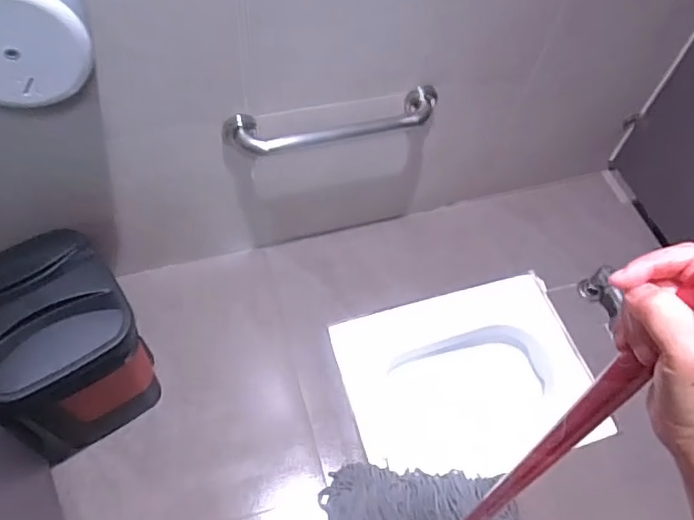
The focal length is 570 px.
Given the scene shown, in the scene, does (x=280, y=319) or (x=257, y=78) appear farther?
(x=280, y=319)

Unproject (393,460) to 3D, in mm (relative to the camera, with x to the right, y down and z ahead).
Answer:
(95, 411, 1174)

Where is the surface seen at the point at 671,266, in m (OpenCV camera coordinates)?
(0.180, 0.003, 0.317)

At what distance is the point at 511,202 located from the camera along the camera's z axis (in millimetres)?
1552

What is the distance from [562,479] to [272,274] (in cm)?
76.6

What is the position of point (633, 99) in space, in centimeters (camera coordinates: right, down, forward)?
(72.3, -40.4, 144.2)

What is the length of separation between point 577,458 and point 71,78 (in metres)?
1.079

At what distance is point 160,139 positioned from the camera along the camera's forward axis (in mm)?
1155

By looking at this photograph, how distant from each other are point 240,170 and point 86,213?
0.325 m

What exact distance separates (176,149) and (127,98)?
138 millimetres

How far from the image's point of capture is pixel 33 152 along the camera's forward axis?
1049 millimetres

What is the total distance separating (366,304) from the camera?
4.757 feet

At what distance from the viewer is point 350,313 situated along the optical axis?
1442mm

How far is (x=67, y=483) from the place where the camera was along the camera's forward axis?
1.081 m

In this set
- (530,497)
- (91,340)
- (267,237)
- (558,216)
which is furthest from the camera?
(558,216)

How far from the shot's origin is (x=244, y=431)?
121.0cm

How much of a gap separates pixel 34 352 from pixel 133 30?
1.970 ft

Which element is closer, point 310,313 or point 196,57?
point 196,57

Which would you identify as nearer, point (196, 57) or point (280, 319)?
point (196, 57)

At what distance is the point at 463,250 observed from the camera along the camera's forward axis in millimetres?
1540

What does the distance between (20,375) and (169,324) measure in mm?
439

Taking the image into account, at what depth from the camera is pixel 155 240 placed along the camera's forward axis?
125.2 centimetres

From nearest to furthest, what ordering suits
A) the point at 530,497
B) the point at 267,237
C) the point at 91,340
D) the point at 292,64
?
1. the point at 91,340
2. the point at 530,497
3. the point at 292,64
4. the point at 267,237
